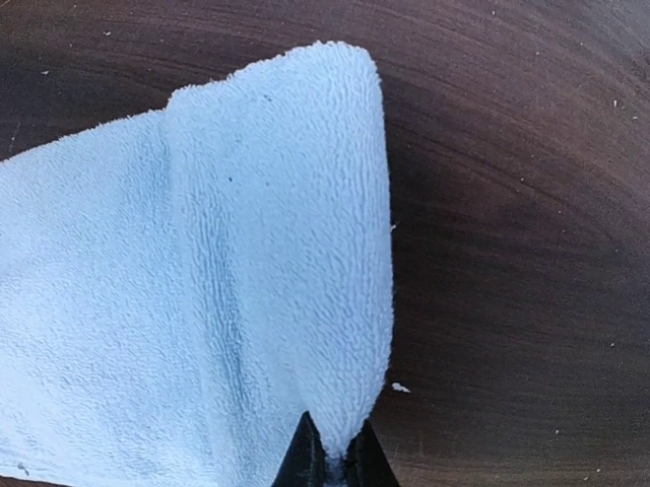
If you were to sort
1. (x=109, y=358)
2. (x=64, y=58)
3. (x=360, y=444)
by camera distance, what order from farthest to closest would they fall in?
(x=64, y=58)
(x=109, y=358)
(x=360, y=444)

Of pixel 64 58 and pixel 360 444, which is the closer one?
pixel 360 444

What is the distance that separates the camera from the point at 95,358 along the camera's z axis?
0.120 meters

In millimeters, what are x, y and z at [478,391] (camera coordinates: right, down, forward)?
(69, 70, 140)

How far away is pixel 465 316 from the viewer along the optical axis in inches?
5.66

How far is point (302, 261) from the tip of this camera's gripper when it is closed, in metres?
0.051

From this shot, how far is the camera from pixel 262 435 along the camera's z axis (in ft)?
0.348

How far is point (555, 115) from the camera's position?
0.161 metres

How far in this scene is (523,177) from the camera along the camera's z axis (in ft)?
0.506

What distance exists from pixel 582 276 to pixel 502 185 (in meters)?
0.070

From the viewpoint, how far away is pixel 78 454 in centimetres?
11.1

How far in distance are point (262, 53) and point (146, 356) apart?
14.9 centimetres

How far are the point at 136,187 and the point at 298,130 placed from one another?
0.246ft

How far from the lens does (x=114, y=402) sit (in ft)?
0.387

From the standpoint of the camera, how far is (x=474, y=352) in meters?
0.142

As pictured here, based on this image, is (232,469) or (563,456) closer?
(232,469)

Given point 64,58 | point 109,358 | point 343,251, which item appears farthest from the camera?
point 64,58

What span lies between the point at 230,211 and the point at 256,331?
0.042 metres

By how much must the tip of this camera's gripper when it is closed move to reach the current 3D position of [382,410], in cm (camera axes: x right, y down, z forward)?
(2.1, 1.9, 4.4)

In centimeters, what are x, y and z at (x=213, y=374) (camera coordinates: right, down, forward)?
(-4.2, 4.9, 11.4)

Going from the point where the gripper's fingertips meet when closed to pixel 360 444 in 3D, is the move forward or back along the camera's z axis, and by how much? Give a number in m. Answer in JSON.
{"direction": "back", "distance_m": 0.021}

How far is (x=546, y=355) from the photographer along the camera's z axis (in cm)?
14.4

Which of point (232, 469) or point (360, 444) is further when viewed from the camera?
point (232, 469)

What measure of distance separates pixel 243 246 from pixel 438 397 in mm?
106

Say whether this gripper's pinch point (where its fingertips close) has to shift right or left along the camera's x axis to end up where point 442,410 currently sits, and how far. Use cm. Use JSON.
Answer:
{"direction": "right", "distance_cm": 4.9}

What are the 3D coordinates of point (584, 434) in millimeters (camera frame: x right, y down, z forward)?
(149, 113, 141)

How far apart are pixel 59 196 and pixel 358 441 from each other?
158 millimetres
